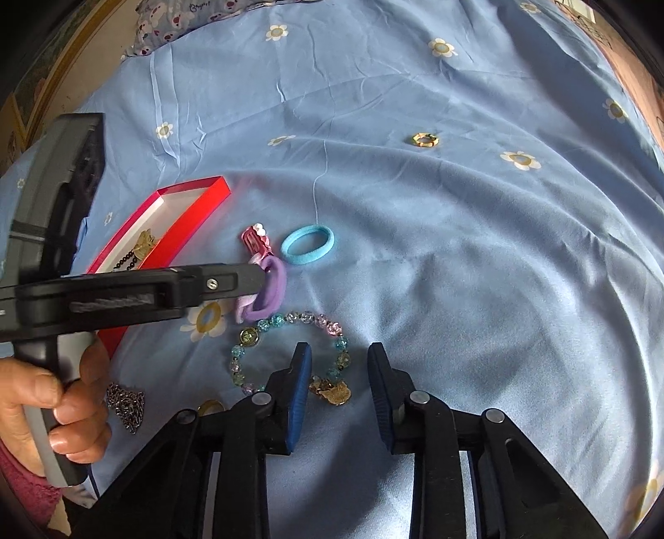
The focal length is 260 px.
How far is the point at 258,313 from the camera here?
0.147 m

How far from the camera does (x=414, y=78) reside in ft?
0.979

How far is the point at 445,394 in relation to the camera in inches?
3.72

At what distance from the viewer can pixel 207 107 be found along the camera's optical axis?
390mm

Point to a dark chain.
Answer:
[124,404]

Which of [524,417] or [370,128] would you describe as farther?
[370,128]

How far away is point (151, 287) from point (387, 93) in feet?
1.343

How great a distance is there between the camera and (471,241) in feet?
0.467

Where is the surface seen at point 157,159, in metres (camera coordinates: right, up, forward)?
(-0.421, 0.294, 0.433)

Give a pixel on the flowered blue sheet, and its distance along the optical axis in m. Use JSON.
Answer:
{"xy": [456, 249], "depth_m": 0.143}

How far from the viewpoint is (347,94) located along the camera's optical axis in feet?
1.093

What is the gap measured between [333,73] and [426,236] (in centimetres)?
38.9

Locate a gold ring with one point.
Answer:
(425, 139)

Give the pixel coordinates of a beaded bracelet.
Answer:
(290, 352)

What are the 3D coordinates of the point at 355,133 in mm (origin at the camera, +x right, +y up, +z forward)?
(24, 198, 291)

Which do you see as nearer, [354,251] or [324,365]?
[324,365]

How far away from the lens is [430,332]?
11.7cm

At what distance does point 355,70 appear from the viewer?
12.70 inches

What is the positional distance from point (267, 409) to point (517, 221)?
0.579ft

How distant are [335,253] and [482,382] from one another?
119mm

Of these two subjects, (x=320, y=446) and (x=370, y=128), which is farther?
(x=370, y=128)
